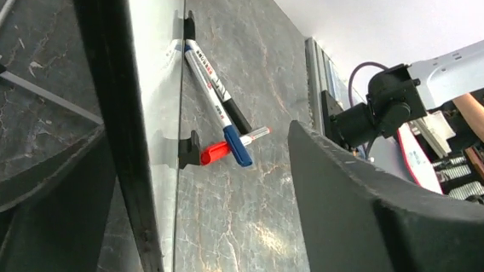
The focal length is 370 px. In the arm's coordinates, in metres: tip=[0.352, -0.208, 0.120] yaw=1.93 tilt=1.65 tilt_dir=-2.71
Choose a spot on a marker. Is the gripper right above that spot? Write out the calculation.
Marker: at (231, 136)
Going straight down, the gripper lands at: (67, 221)
Gap right in the picture ≈ 0.130 m
Gap up in the picture ≈ 0.122 m
Picture right, in the arm's axes = (cos(yaw), sin(yaw)) = (cos(1.93), sin(1.93)) = (-0.352, 0.936)
Picture up, in the arm's axes = (-sin(yaw), cos(yaw)) = (-0.936, -0.352)
Move = gap right · picture right + gap up · picture up = 0.130 · (-0.352, 0.936) + 0.122 · (-0.936, -0.352) = (-0.160, 0.079) m
Target = tip + move = (0.352, -0.208) + (-0.160, 0.079) = (0.192, -0.129) m
Length of the move = √((-0.160)² + 0.079²) = 0.178 m
Lined up (within 0.02 m)? 0.178 ≥ 0.02, so no
